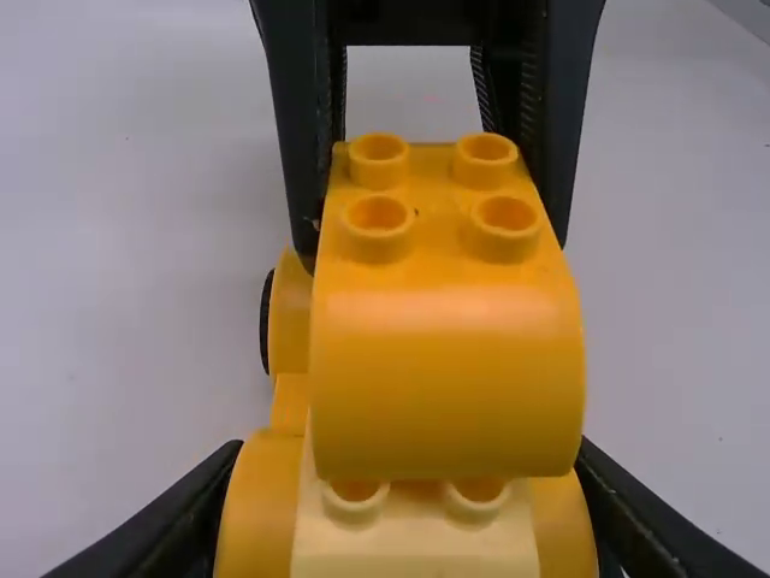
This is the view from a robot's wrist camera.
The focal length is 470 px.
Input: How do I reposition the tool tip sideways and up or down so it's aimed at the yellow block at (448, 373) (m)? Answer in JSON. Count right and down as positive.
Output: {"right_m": 0.01, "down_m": -0.04}
